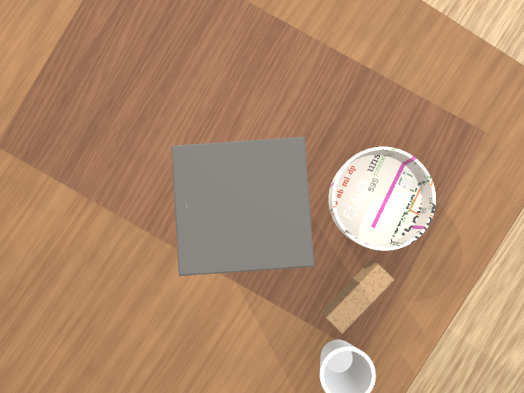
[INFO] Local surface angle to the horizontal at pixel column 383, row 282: 0°
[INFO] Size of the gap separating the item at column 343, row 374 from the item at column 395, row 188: 0.087 meters
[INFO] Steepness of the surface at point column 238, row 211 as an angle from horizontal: 0°
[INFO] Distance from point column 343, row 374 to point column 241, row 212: 0.254 meters
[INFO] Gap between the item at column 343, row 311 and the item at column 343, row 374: 0.009 meters
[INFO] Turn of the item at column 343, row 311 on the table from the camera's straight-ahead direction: 46°
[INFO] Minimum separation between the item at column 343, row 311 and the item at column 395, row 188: 0.012 meters
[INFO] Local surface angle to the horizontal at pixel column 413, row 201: 0°
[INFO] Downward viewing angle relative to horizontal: 87°
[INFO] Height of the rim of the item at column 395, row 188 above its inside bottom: 0.024 meters
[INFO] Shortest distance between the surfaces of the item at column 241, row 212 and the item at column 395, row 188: 0.039 meters
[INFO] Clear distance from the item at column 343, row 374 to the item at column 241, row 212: 0.095 meters
